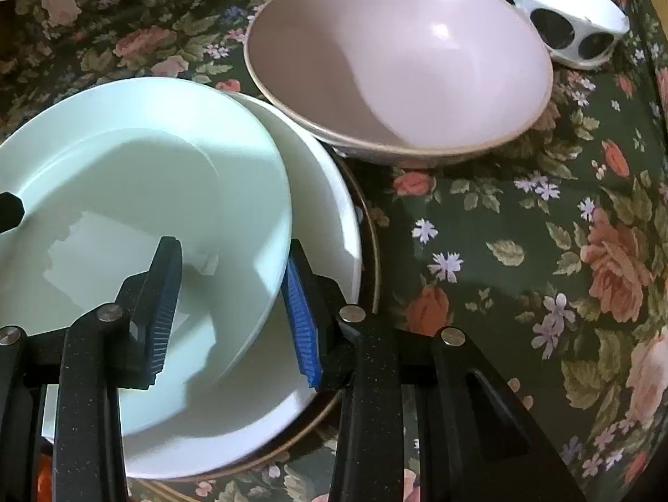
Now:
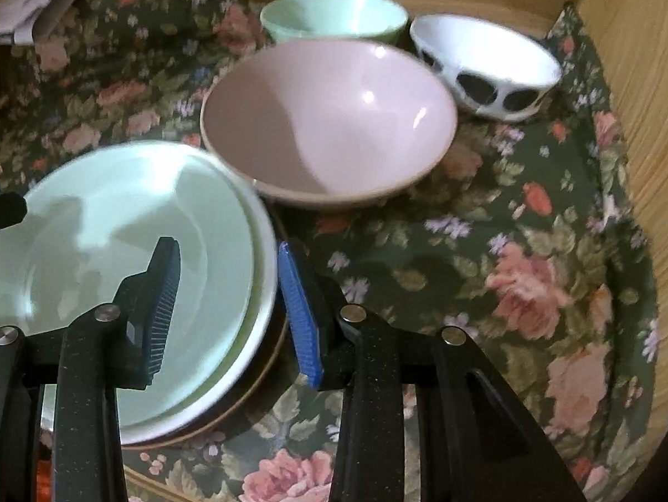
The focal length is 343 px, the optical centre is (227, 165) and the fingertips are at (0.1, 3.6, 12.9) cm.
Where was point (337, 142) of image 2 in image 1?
[410, 84]
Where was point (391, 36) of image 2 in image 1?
out of view
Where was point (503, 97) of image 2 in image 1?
[580, 40]
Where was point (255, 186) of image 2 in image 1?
[319, 134]
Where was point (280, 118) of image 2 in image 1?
[336, 56]
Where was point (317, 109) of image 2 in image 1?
[380, 46]
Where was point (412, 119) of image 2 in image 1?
[499, 58]
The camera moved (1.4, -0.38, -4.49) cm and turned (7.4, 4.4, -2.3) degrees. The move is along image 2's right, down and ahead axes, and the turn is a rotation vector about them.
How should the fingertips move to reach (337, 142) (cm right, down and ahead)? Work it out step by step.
Match in image 1: (410, 84)
Lens distortion: too large to triangulate
Depth by eye ≈ 23.5 cm
Right of the camera ≈ 7.8 cm
Down from the camera ≈ -1.7 cm
From the fingertips = (right, down, depth) − fingertips = (7.8, -1.7, 23.5) − (0.1, 3.6, 12.9) = (7.7, -5.3, 10.6) cm
Would the fingertips close on that exact spot? no
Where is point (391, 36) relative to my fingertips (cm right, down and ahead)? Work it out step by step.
Match in image 1: out of view, so can't triangulate
Depth by eye ≈ 24.8 cm
Right of the camera ≈ 13.7 cm
Down from the camera ≈ -10.8 cm
From the fingertips = (right, down, depth) − fingertips = (13.7, -10.8, 24.8) − (0.1, 3.6, 12.9) = (13.6, -14.4, 11.9) cm
Would the fingertips close on that exact spot? no
